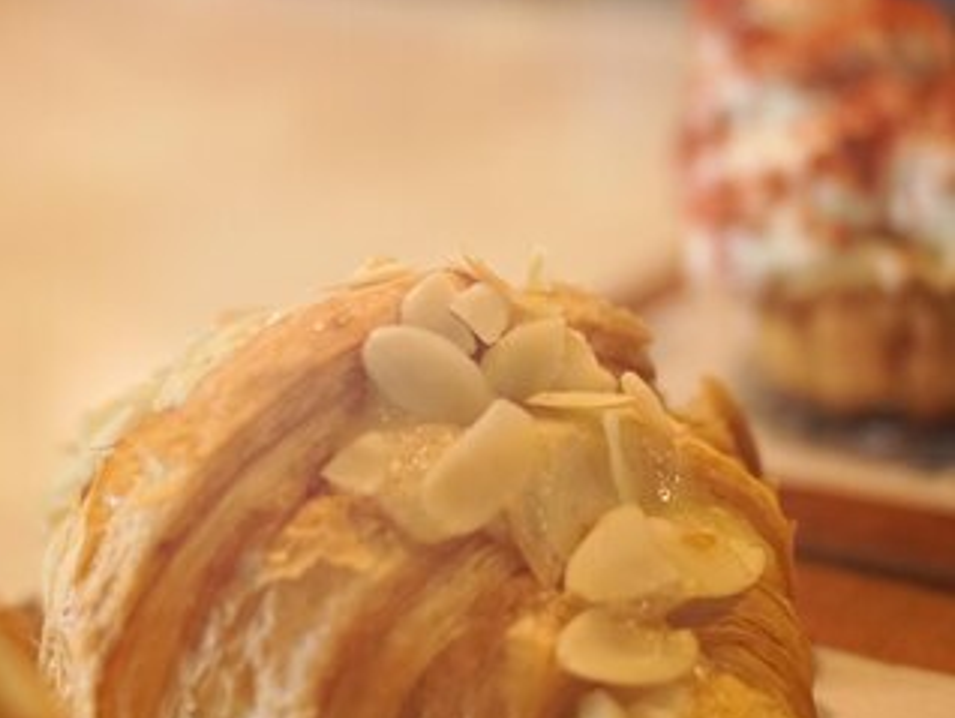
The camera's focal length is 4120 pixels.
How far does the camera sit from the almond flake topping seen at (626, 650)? approx. 60.6 centimetres
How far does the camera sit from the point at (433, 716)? approx. 60.5 centimetres
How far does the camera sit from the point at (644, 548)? approx. 61.6 centimetres
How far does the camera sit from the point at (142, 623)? approx. 60.4 centimetres
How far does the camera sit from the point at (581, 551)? approx. 61.4 centimetres
